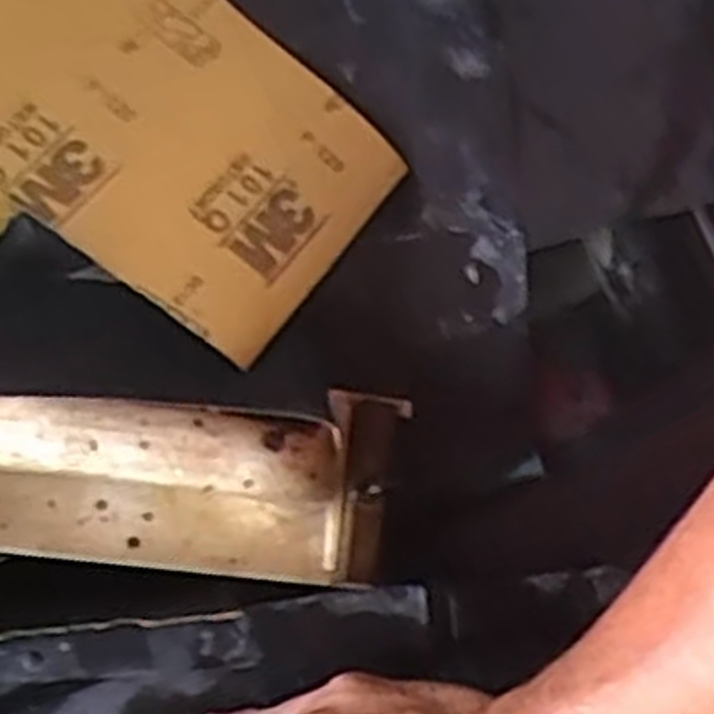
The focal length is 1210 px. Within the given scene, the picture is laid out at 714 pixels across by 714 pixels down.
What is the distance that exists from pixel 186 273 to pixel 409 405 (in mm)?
114

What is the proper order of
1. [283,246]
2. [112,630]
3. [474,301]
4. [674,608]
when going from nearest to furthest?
[674,608] < [112,630] < [283,246] < [474,301]

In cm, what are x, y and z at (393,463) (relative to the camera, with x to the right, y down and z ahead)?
(1.5, 4.5, 51.1)

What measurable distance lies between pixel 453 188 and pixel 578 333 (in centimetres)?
8.9

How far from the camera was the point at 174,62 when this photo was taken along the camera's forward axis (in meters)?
0.525

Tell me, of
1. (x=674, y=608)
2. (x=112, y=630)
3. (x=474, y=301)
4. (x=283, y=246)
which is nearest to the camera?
(x=674, y=608)

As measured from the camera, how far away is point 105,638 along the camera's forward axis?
1.457ft

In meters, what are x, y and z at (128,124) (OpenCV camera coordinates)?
(-0.095, -0.096, 0.505)

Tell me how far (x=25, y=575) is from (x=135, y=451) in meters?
0.089

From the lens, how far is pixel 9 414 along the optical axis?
0.420m

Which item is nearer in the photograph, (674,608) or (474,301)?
(674,608)

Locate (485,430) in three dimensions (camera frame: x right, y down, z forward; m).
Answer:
(0.057, 0.033, 0.540)

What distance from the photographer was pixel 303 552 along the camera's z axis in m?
0.493

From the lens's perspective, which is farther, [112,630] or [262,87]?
[262,87]

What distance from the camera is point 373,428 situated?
1.665 ft

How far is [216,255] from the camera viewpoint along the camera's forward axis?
1.592 ft

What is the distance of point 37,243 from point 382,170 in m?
0.152

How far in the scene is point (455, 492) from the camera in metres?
0.532

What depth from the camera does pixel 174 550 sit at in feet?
1.578

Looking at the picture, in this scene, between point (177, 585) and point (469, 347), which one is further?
point (469, 347)

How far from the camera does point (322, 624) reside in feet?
1.556

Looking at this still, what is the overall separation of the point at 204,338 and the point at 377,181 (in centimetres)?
12.0

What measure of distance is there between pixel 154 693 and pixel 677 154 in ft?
1.164
